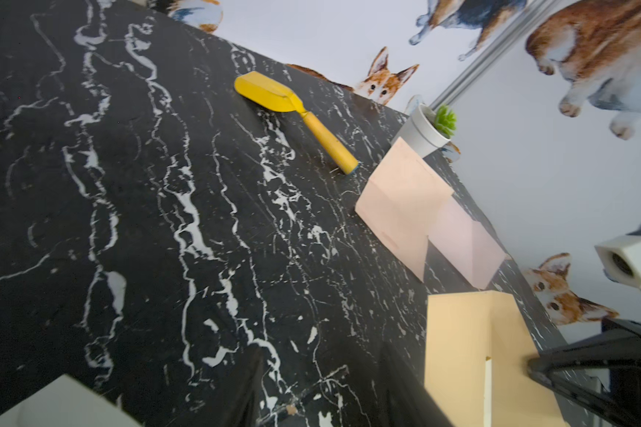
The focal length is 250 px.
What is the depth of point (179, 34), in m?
0.321
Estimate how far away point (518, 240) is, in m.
0.631
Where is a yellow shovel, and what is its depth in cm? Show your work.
Position in the image: (262, 89)
Edge pixels: (243, 74), (358, 161)
Apparent span = sqrt((358 - 243)^2 + (161 - 74)^2) = 144 px
Physical span ≈ 19.2 cm
Distance = focal length * physical span / apparent span = 250 * 19.2 / 144 = 33.3 cm
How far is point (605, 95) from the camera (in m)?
0.515
